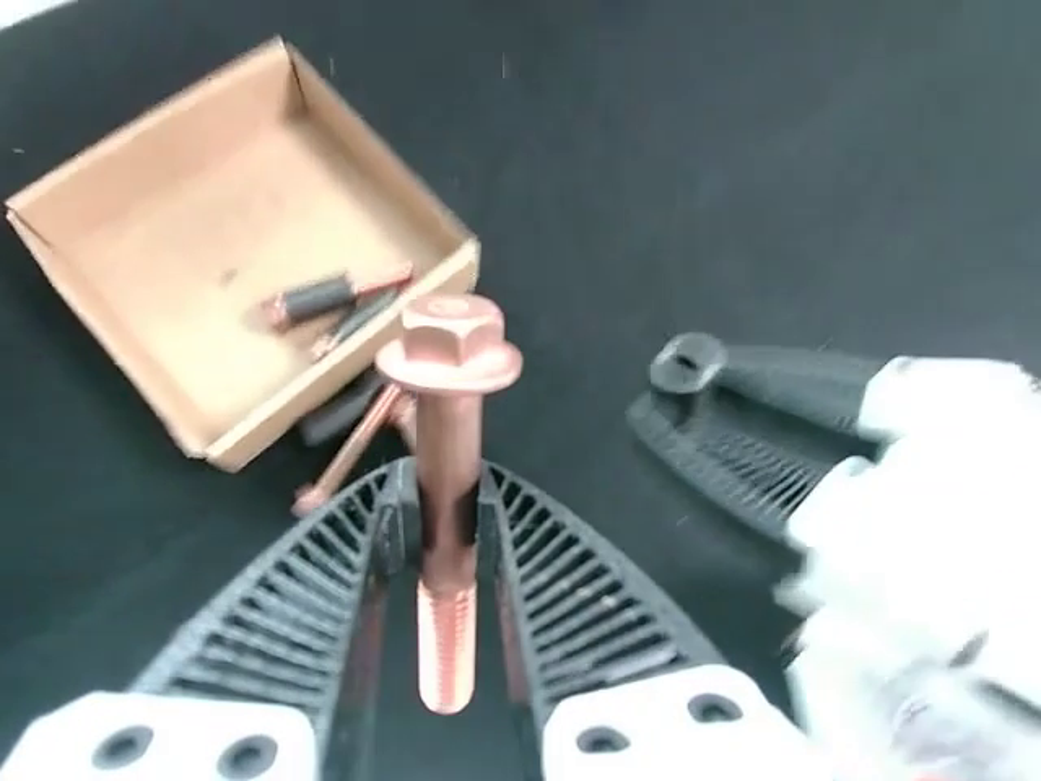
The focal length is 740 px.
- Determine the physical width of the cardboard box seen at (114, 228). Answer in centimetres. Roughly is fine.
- 17 cm.
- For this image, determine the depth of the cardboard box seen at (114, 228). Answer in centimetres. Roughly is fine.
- 39 cm.
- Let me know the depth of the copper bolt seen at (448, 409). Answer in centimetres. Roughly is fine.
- 12 cm.
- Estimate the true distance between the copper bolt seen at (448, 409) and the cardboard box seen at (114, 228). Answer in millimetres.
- 349 mm.
